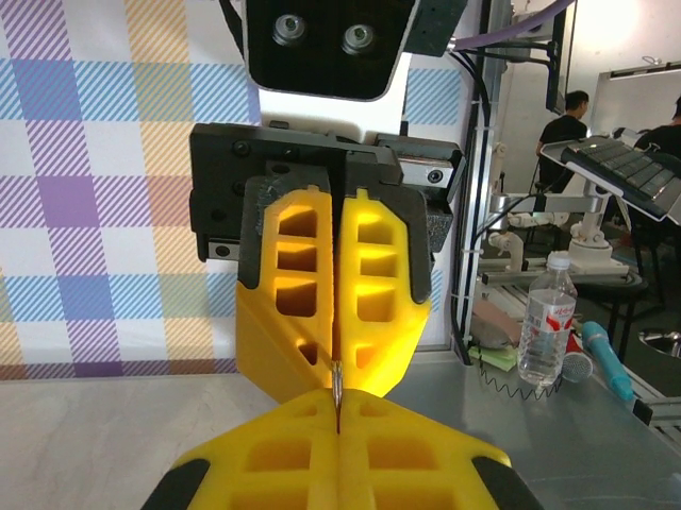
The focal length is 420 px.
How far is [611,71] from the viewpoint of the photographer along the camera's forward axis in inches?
156.34

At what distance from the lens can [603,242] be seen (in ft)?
4.039

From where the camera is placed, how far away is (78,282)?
0.747m

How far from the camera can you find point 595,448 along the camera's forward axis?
1.898ft

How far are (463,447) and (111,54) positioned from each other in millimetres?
763

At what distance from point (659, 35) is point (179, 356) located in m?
4.807

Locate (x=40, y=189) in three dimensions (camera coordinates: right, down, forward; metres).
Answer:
(-0.493, -0.112, 0.694)

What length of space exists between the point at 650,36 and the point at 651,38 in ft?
0.072

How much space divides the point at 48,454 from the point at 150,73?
1.872ft

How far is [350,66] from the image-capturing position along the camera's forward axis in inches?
4.90

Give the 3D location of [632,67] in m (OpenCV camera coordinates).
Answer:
(2.779, -1.765, 3.854)

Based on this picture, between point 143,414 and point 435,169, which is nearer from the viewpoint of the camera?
point 435,169

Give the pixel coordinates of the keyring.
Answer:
(336, 391)

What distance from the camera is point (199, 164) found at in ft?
0.460

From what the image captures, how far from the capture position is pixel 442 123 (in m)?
0.707

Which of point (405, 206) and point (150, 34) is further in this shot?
point (150, 34)

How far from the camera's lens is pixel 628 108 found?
3.953 m

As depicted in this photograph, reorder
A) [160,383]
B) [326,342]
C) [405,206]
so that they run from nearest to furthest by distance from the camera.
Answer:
[326,342]
[405,206]
[160,383]
